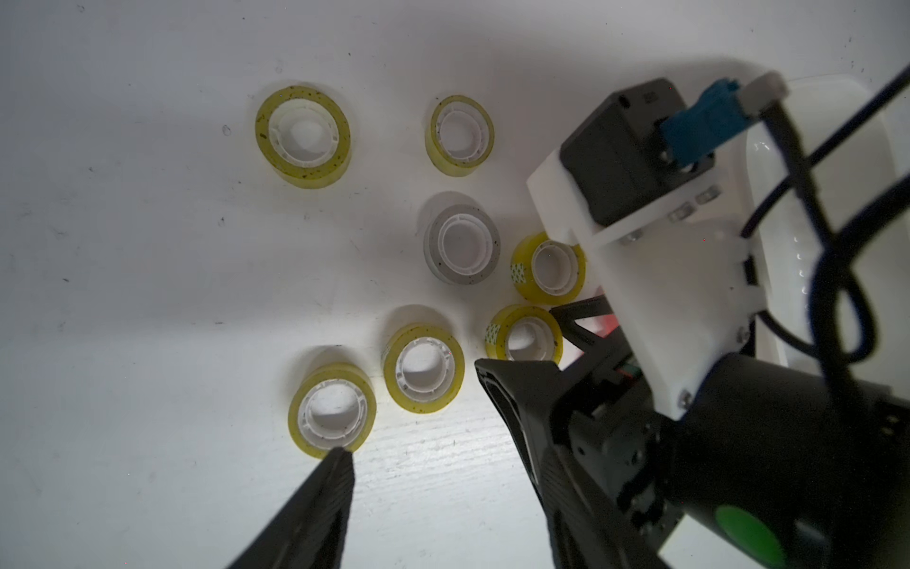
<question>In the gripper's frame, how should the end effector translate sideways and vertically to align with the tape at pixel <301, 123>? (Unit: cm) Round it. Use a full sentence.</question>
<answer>The in-plane displacement from the gripper axis to the tape at pixel <301, 123> amounts to 9 cm left and 8 cm up.</answer>
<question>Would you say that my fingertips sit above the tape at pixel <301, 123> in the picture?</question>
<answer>No.</answer>
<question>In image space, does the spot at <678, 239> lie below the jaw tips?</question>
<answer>No.</answer>
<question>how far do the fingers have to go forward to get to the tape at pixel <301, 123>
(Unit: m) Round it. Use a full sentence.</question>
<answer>Measured along the approach axis, the fingertips are short of the tape at pixel <301, 123> by 0.14 m.</answer>
